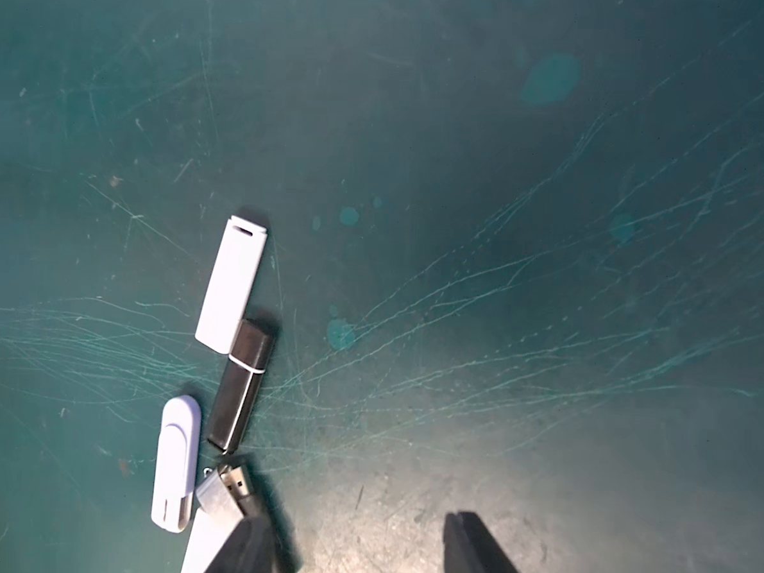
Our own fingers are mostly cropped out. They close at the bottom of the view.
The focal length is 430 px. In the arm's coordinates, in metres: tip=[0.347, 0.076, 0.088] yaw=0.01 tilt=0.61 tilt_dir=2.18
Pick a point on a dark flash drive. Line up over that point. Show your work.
Dark flash drive: at (251, 346)
Where the gripper would land: (424, 449)
Gap right in the picture ≈ -0.076 m
Gap up in the picture ≈ 0.036 m
Picture right, in the arm's axes = (cos(yaw), sin(yaw)) = (cos(0.01), sin(0.01)) = (1.000, 0.010)
Picture up, in the arm's axes = (-sin(yaw), cos(yaw)) = (-0.010, 1.000)
Move = gap right × picture right + gap up × picture up = -0.076 × (1.000, 0.010) + 0.036 × (-0.010, 1.000) = (-0.076, 0.035) m
Goal = tip + move = (0.347, 0.076) + (-0.076, 0.035) = (0.271, 0.111) m
Distance to move = √((-0.076)² + 0.035²) = 0.084 m
Lined up before the move (within 0.02 m)? 0.084 ≥ 0.02, so no
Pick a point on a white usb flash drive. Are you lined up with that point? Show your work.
White usb flash drive: at (238, 258)
Where the gripper would land: (424, 449)
Gap right in the picture ≈ -0.084 m
Gap up in the picture ≈ 0.072 m
Picture right, in the arm's axes = (cos(yaw), sin(yaw)) = (cos(0.01), sin(0.01)) = (1.000, 0.010)
Picture up, in the arm's axes = (-sin(yaw), cos(yaw)) = (-0.010, 1.000)
Move = gap right × picture right + gap up × picture up = -0.084 × (1.000, 0.010) + 0.072 × (-0.010, 1.000) = (-0.085, 0.071) m
Goal = tip + move = (0.347, 0.076) + (-0.085, 0.071) = (0.262, 0.147) m
Distance to move = √((-0.085)² + 0.071²) = 0.111 m
Lined up (within 0.02 m)? 0.111 ≥ 0.02, so no
